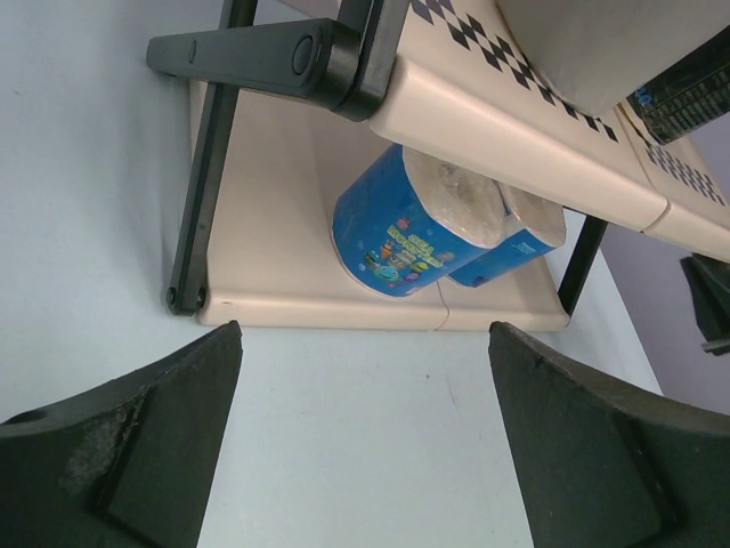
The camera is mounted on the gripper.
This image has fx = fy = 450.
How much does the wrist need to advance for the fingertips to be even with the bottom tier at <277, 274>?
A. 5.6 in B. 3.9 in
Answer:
A. 5.6 in
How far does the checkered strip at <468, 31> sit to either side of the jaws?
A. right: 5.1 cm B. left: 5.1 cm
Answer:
A. right: 5.1 cm
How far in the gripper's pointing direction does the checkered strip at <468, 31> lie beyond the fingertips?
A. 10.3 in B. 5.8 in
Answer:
B. 5.8 in
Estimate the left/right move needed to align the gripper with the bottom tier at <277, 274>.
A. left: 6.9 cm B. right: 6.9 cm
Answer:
A. left: 6.9 cm
